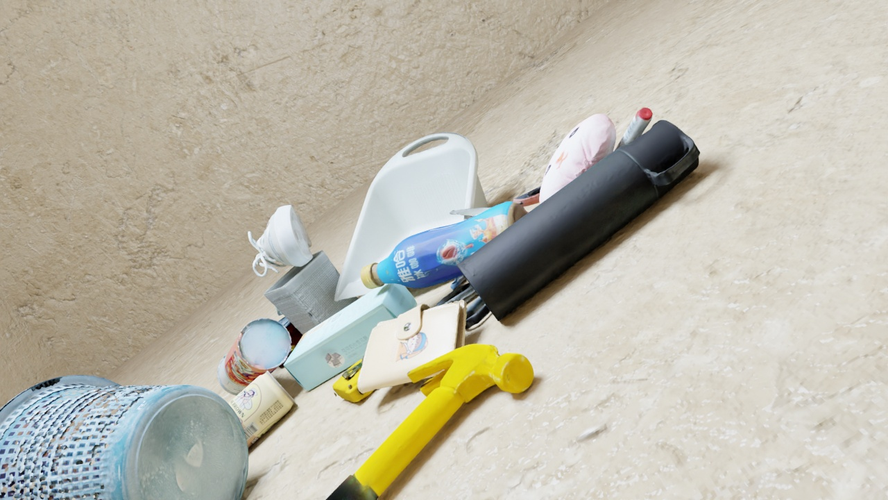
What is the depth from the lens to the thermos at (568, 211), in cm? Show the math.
Edges: (477, 294), (688, 136)
Physical span parallel to the image plane ≈ 25.0 cm
Span in the image = √((688 − 477)² + (294 − 136)²) = 264 px
Focal length ≈ 640 px
Depth = focal length × physical span ÷ span in the image = 640 × 25.0 ÷ 264 = 60.6 cm
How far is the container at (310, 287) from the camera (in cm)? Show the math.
Edges: (278, 313), (339, 273)
Physical span parallel to the image plane ≈ 11.1 cm
Span in the image = √((339 − 278)² + (313 − 273)²) = 73 px
Depth = focal length × physical span ÷ span in the image = 640 × 11.1 ÷ 73 = 97.3 cm
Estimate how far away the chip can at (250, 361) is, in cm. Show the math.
Edges: (217, 377), (288, 331)
Physical span parallel to the image plane ≈ 12.1 cm
Span in the image = √((288 − 217)² + (377 − 331)²) = 85 px
Depth = focal length × physical span ÷ span in the image = 640 × 12.1 ÷ 85 = 91.1 cm
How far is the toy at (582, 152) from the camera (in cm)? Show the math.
Edges: (540, 186), (615, 131)
Physical span parallel to the image plane ≈ 10.5 cm
Span in the image = √((615 − 540)² + (186 − 131)²) = 93 px
Depth = focal length × physical span ÷ span in the image = 640 × 10.5 ÷ 93 = 72.3 cm
